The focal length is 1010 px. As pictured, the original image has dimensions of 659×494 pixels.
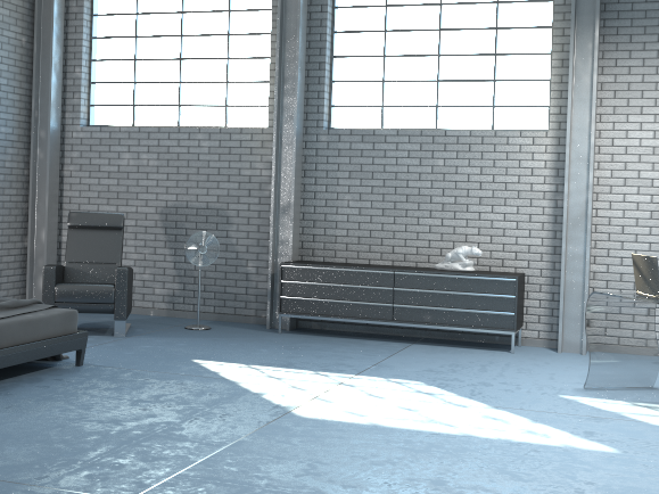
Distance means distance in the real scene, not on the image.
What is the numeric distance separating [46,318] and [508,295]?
4.08 m

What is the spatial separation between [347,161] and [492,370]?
2.88 m

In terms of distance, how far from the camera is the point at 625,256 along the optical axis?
9.23m

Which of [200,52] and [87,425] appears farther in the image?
[200,52]

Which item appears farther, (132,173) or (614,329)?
(132,173)

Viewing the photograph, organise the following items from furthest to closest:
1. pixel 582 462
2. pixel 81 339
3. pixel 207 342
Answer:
pixel 207 342, pixel 81 339, pixel 582 462

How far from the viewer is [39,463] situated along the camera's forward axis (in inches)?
189

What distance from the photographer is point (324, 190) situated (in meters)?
10.1

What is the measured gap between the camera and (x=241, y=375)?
7.39m

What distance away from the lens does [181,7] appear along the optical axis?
10684mm

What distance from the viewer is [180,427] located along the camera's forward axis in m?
5.67

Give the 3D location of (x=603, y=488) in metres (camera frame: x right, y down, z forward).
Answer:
(1.28, 1.13, 4.81)

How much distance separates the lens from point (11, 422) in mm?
5599

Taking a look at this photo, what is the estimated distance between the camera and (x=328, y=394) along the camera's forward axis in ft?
22.3

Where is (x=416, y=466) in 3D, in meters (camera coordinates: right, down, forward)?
(0.43, 1.09, 5.07)

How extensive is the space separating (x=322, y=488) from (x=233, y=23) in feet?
22.7

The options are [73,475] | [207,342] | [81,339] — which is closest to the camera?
[73,475]

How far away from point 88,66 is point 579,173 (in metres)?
5.42

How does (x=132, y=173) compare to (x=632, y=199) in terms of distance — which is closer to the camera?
(x=632, y=199)

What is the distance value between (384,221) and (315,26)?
2.07 metres

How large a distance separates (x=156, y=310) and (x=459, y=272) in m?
3.38

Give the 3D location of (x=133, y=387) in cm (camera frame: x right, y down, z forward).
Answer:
(-131, 94, 675)

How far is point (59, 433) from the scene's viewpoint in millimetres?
5415
